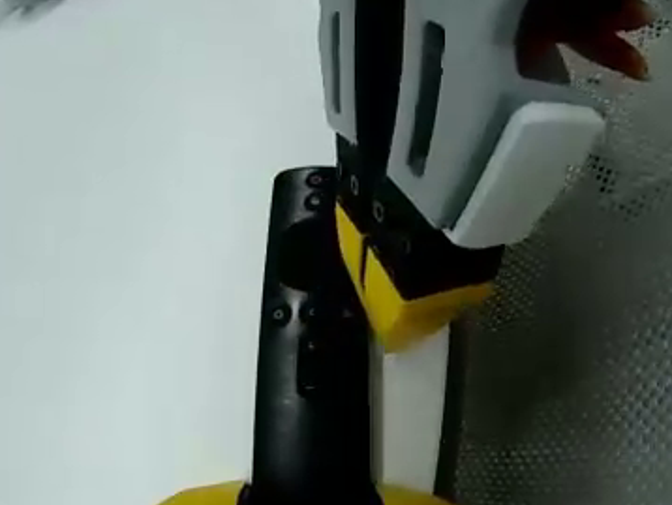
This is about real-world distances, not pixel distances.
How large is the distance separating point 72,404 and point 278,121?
0.17m

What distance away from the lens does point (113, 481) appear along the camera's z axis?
0.366 feet

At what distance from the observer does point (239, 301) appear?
0.15 m

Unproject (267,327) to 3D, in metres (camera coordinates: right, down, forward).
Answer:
(-0.023, 0.025, 0.132)

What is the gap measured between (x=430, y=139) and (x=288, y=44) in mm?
219

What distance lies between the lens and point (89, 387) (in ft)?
0.42

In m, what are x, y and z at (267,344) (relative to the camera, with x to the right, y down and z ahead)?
(-0.023, 0.031, 0.130)

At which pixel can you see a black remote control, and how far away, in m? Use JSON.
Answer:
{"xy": [308, 378], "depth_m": 0.122}

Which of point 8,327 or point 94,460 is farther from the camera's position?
point 8,327

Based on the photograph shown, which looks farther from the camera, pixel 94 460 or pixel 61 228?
pixel 61 228

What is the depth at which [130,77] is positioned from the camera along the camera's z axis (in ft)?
0.73

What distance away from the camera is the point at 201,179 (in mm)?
179

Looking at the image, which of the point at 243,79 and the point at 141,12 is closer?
the point at 243,79

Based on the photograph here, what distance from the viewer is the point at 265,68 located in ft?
0.74

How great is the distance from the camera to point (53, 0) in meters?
0.33

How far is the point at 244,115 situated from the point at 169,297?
4.24 inches

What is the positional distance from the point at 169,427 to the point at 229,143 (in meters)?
0.14

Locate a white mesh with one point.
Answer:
(669, 367)

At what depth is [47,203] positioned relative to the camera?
171 mm
